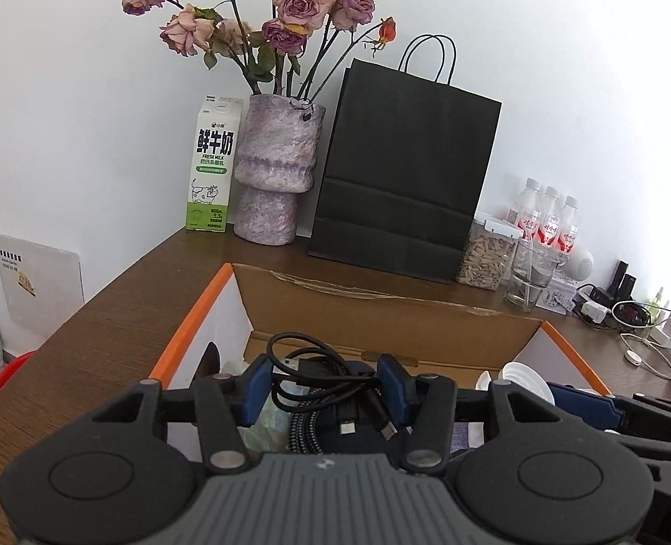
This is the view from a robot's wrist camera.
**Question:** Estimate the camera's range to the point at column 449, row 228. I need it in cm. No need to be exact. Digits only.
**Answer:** 53

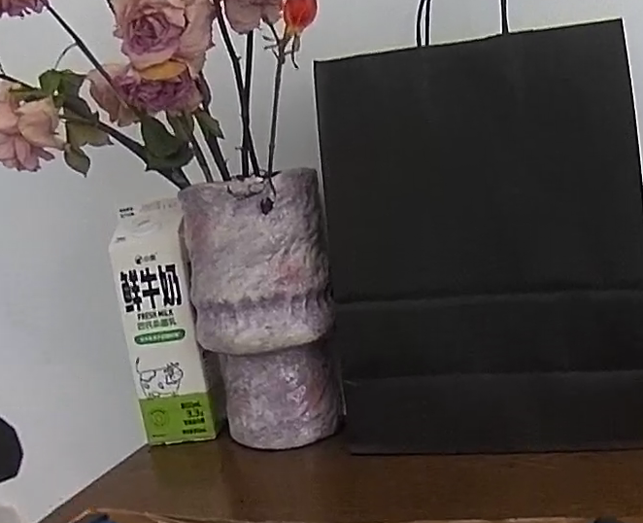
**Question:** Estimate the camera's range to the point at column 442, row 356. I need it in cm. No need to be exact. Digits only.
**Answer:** 56

